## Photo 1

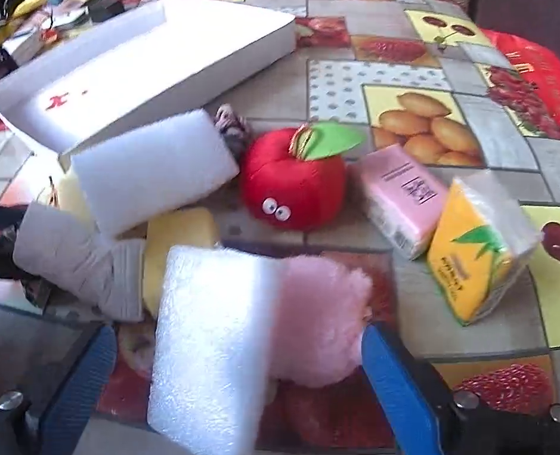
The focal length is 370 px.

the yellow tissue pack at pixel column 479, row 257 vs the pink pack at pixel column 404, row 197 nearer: yellow tissue pack
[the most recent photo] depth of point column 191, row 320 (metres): 0.137
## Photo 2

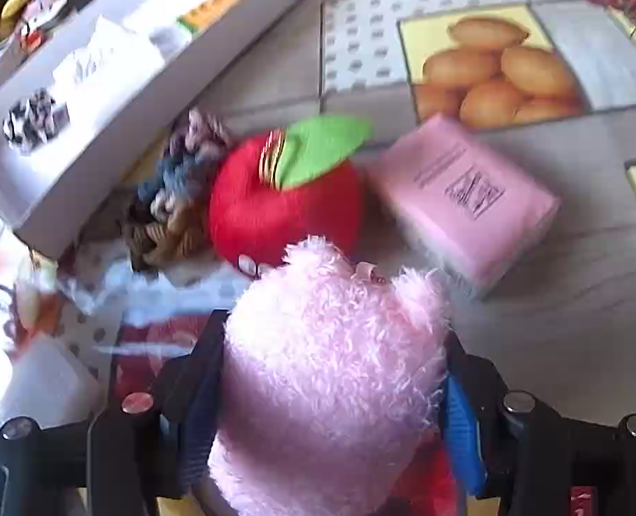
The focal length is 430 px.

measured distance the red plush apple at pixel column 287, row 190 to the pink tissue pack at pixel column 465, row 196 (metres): 0.069
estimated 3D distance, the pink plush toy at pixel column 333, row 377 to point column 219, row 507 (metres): 0.110
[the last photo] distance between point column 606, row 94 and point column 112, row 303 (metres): 0.300
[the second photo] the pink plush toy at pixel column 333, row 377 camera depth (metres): 0.089
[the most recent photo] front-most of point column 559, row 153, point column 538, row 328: point column 538, row 328
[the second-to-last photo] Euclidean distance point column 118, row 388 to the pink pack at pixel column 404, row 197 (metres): 0.198
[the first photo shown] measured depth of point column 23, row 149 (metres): 0.304
